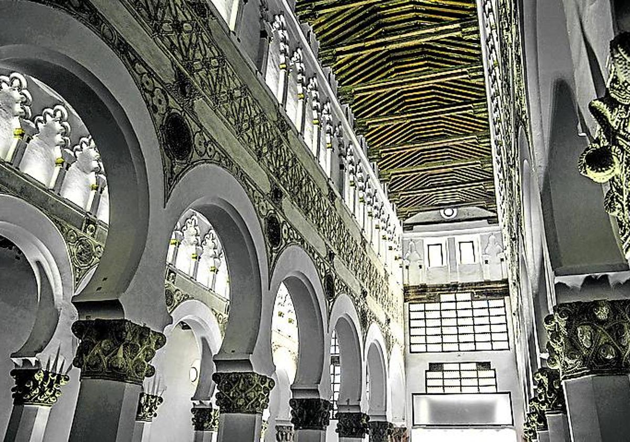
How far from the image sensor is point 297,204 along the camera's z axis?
297 inches

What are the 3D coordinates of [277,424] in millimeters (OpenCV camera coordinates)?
(-869, 4716, 13391)

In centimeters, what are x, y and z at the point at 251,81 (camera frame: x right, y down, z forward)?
(-70, -154, 637)

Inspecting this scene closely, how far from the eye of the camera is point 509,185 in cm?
706

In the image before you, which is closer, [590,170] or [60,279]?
[590,170]

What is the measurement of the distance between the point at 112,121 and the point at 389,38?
21.2ft

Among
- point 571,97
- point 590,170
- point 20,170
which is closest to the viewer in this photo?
point 590,170

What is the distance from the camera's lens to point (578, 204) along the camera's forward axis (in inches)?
118

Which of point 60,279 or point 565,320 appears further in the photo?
point 60,279

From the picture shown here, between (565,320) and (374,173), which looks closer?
(565,320)

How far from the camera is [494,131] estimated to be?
1051 cm

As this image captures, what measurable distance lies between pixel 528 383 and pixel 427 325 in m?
7.63

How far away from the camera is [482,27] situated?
828 cm

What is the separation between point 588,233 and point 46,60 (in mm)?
3321

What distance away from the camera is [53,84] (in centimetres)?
388

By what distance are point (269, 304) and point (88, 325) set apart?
250 centimetres

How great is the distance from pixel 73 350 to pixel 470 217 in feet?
40.1

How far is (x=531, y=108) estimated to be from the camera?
3104 mm

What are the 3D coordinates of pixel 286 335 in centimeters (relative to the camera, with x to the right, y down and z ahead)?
(-66, 264, 1341)

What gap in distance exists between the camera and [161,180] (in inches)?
172

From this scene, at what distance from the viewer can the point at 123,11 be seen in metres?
4.20

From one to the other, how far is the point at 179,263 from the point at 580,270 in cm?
675

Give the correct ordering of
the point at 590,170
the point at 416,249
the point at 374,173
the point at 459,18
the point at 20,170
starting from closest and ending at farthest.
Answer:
the point at 590,170
the point at 20,170
the point at 459,18
the point at 374,173
the point at 416,249
